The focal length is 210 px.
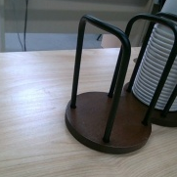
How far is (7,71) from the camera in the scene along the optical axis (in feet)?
1.11

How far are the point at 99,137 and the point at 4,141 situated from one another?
10.1 cm

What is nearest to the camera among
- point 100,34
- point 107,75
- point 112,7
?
point 107,75

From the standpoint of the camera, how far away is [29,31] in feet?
4.85

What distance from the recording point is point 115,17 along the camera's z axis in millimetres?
1723

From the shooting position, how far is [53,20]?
151.0 centimetres

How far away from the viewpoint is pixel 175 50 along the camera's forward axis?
0.22 meters

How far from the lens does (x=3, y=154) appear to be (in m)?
0.20

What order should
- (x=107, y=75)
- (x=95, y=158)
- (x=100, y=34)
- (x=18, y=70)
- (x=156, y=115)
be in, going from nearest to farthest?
(x=95, y=158) < (x=156, y=115) < (x=18, y=70) < (x=107, y=75) < (x=100, y=34)

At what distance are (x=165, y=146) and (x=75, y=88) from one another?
0.415 feet

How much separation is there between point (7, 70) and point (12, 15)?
117.7 centimetres

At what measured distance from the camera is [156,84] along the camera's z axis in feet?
0.93

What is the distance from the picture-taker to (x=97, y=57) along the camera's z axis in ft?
1.49

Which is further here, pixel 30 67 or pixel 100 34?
pixel 100 34

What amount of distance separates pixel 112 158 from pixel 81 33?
0.13 m

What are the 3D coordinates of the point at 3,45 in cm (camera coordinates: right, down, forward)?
(-61.2, -30.9, 148.2)

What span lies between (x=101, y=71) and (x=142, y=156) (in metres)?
0.20

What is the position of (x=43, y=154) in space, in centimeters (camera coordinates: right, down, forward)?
(-4.6, 6.7, 21.1)

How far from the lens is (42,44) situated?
7.105 feet

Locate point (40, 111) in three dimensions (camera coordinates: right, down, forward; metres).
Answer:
(-0.062, 0.029, 0.268)

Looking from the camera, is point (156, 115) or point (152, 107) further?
point (156, 115)

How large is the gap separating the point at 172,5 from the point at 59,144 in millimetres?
204
